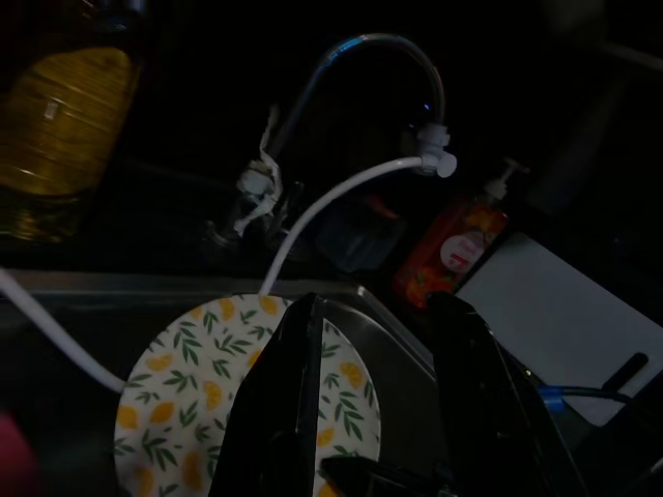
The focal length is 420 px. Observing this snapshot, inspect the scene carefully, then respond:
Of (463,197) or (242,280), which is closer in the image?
(242,280)

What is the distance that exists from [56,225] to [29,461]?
19.8cm

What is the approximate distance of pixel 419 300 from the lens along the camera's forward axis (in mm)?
661

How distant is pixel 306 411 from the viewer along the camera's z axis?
70mm

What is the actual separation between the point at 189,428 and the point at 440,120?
391 millimetres

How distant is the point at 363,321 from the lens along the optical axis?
0.62 meters

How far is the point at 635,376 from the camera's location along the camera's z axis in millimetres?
615

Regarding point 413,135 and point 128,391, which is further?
point 413,135

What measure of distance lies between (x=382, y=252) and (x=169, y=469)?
488 mm

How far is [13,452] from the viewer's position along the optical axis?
0.649 ft

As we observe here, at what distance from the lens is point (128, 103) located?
12.69 inches

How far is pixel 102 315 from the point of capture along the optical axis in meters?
0.35

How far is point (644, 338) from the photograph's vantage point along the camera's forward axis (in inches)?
24.62

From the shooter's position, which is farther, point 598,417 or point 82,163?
point 598,417

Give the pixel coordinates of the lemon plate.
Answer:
(219, 430)

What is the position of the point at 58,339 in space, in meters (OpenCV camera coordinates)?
(-0.204, 0.068, 0.308)

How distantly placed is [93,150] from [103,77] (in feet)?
0.19

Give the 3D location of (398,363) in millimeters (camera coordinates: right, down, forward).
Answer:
(92, 165, 594)
